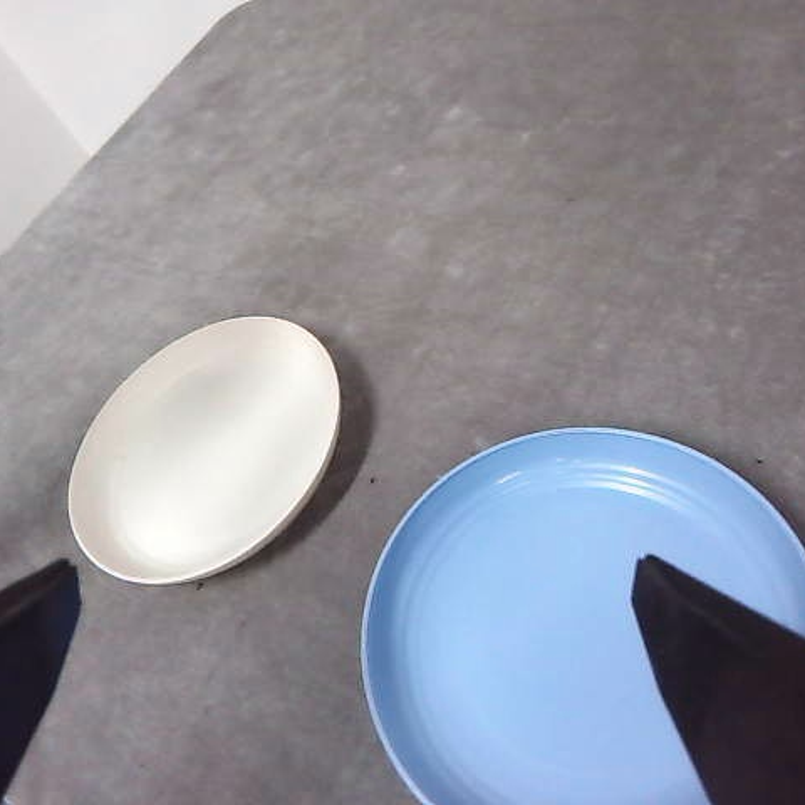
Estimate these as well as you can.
which way to nudge the arm for the white plate at (210, 445), left or right
Left
fingertips to the white plate at (210, 445), forward component along the tool axis only?
About 0.363m
